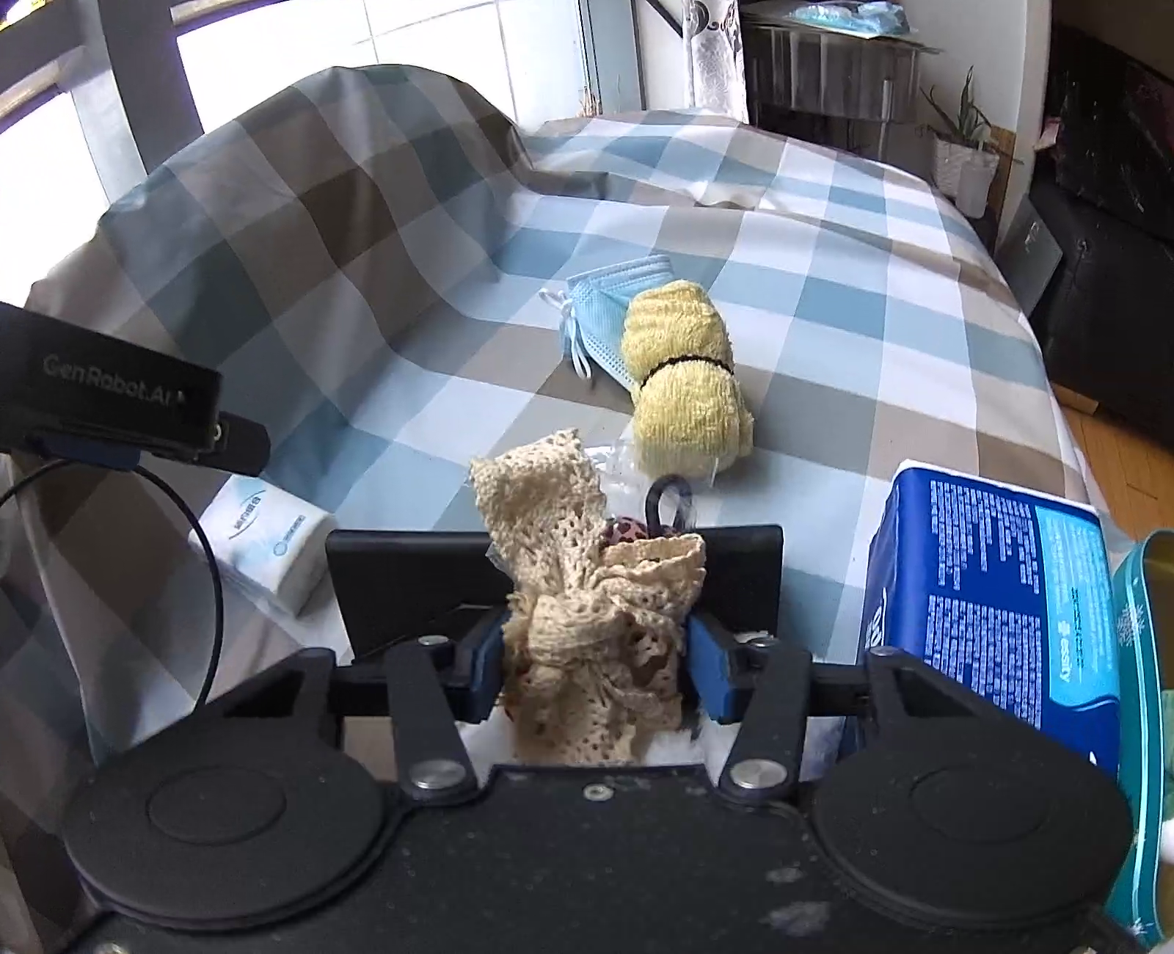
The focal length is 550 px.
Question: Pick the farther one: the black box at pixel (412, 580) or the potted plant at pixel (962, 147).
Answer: The potted plant.

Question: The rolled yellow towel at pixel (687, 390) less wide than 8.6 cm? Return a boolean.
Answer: True

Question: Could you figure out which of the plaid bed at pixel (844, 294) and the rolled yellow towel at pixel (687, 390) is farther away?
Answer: The plaid bed.

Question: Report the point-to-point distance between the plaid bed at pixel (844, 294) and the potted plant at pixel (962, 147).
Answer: 76.5 cm.

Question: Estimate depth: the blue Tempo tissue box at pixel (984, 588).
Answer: 13.6 cm.

